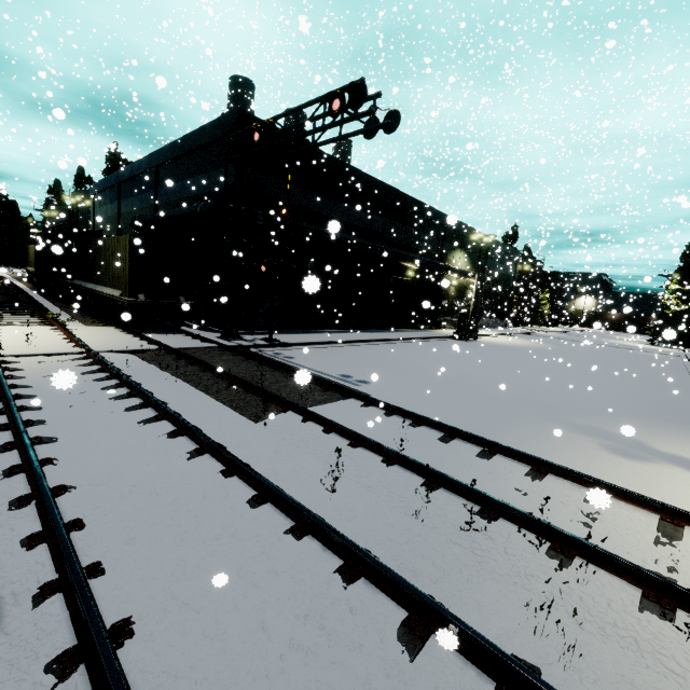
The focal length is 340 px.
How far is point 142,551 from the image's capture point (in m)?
3.50

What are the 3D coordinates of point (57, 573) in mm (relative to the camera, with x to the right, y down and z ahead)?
(-2598, 2062, 3119)

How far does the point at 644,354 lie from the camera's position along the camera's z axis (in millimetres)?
35156

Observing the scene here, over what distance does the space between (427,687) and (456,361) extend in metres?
16.6

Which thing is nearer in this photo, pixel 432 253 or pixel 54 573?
pixel 54 573

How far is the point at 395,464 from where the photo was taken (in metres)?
5.93

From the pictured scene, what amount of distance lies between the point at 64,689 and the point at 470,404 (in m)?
10.1

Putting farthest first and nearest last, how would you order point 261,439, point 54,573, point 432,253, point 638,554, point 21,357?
1. point 432,253
2. point 21,357
3. point 261,439
4. point 638,554
5. point 54,573

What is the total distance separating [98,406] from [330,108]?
992 cm

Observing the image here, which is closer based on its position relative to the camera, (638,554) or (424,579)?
(424,579)

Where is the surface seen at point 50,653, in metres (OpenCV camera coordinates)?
(-2.13, 2.23, 2.49)

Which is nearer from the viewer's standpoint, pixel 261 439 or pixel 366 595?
pixel 366 595

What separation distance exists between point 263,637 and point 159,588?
42.8 inches

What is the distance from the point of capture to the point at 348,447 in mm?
6410

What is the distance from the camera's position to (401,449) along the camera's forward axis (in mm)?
6691

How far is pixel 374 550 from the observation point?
383 cm

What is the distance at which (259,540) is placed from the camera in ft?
12.5

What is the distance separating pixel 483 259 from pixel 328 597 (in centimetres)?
4323

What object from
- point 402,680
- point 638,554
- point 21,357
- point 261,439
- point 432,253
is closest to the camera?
point 402,680

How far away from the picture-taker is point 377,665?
2670mm

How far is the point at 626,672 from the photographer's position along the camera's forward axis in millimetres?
2848

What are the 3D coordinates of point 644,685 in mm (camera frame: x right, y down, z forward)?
(2398, 2727, 2766)

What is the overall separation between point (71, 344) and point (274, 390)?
773 centimetres
